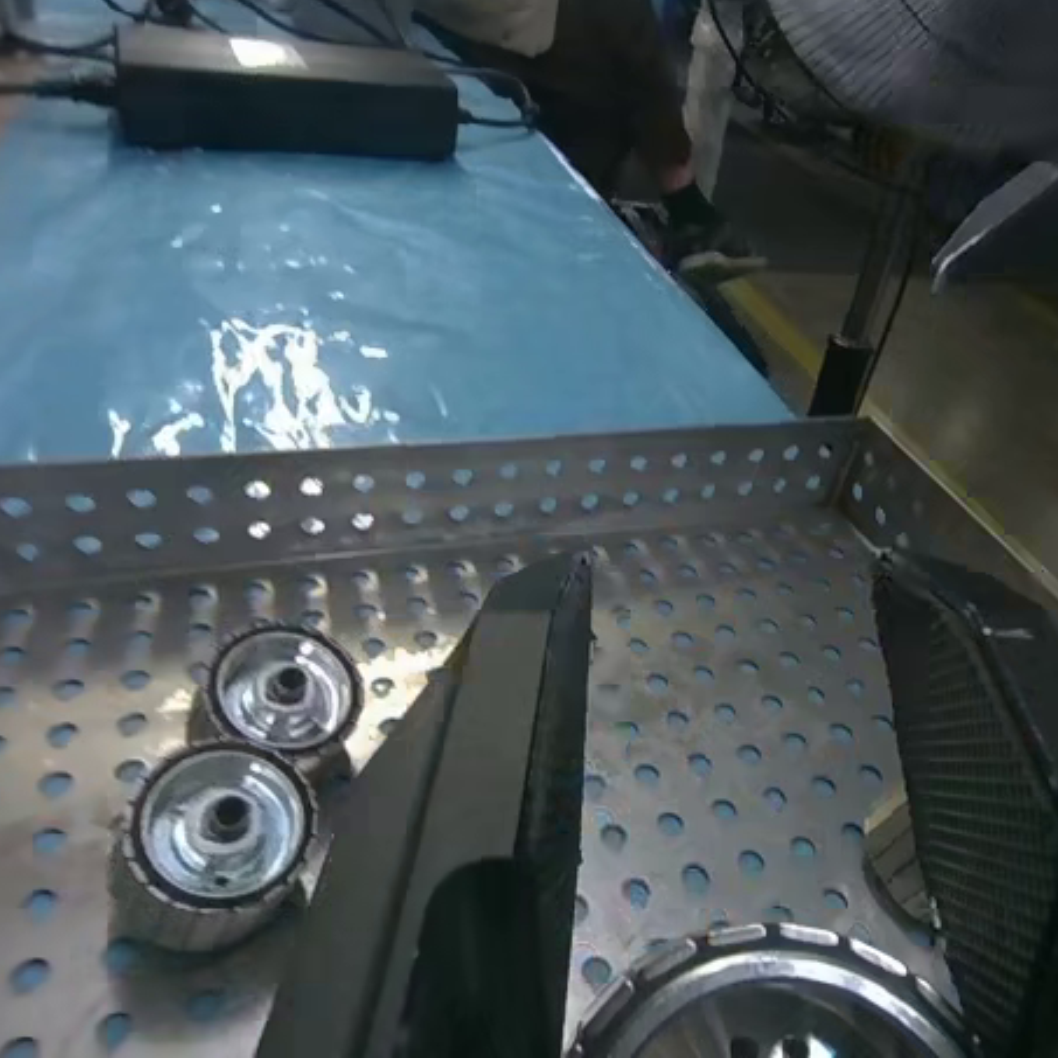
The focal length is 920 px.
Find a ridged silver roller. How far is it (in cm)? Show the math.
Location: (213, 841)
Opposite edges: (122, 818), (297, 877)
Span in pixels = sqrt((297 - 122)**2 + (877 - 818)**2) = 185 px
Real span ~ 3.6 cm
Distance = focal length * real span / span in pixels = 920 * 3.6 / 185 = 17.9 cm
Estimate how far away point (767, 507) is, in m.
0.33
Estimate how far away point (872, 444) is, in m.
0.33
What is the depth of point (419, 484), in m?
0.28
